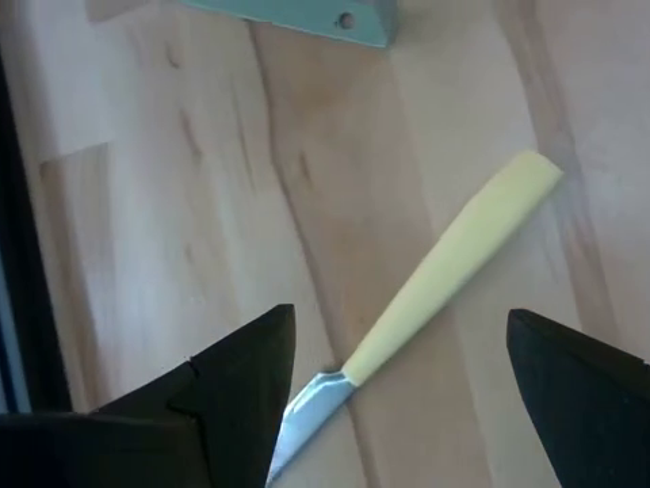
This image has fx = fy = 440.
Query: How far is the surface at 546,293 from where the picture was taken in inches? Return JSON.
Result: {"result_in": 6.0}
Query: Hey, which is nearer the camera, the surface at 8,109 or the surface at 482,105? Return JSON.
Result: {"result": "surface at 482,105"}
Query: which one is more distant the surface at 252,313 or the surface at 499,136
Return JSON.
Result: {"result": "surface at 252,313"}
